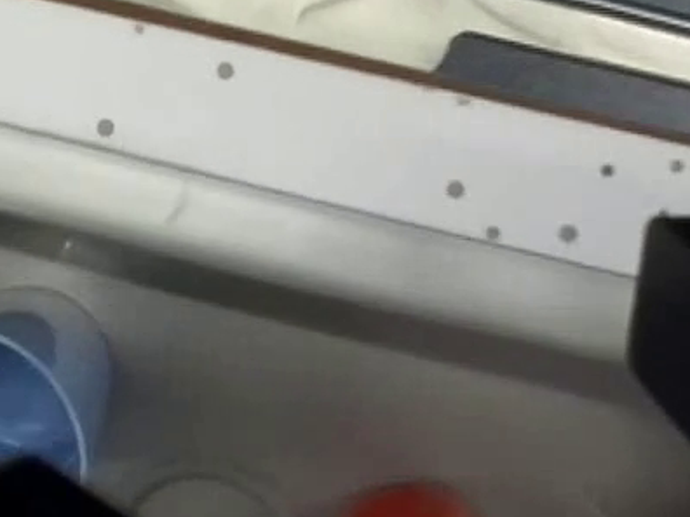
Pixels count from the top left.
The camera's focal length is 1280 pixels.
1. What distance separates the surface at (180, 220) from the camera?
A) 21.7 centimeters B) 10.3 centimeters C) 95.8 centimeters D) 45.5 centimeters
A
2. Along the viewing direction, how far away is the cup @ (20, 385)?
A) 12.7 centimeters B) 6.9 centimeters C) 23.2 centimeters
C
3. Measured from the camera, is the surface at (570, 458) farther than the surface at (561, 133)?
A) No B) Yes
B
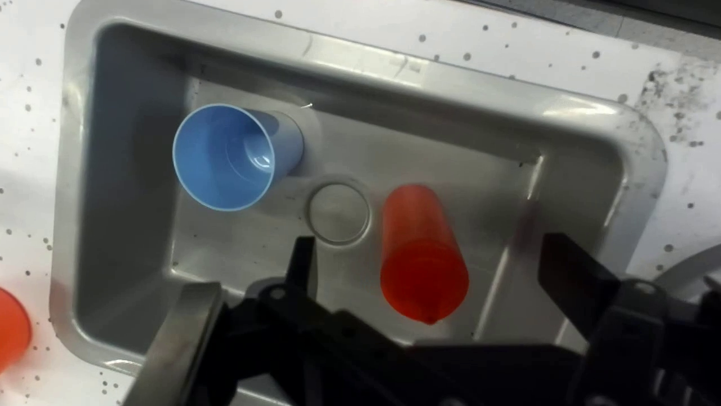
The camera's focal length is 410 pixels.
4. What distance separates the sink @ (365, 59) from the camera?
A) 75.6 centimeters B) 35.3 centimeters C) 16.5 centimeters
C
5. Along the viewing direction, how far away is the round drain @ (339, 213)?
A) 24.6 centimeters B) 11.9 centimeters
A
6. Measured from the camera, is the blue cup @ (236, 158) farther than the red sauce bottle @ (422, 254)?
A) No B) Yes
B
